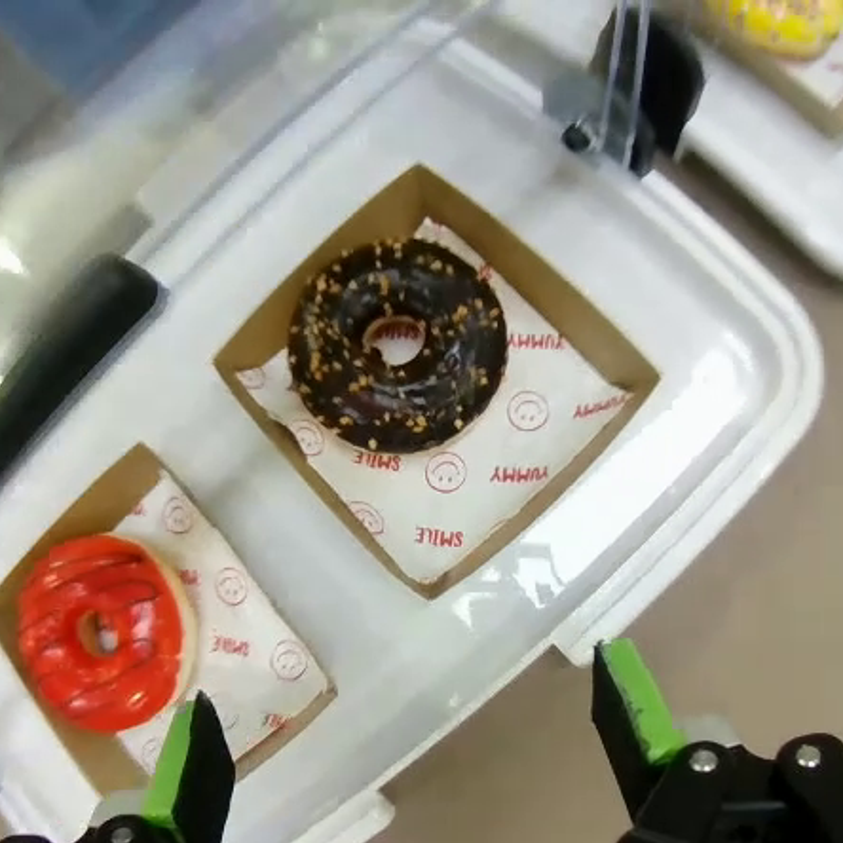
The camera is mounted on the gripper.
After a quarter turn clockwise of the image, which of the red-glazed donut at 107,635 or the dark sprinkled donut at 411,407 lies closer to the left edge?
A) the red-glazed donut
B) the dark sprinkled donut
A)

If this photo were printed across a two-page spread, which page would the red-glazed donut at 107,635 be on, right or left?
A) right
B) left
B)

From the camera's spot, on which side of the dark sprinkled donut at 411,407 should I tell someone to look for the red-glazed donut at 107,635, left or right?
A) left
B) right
A)

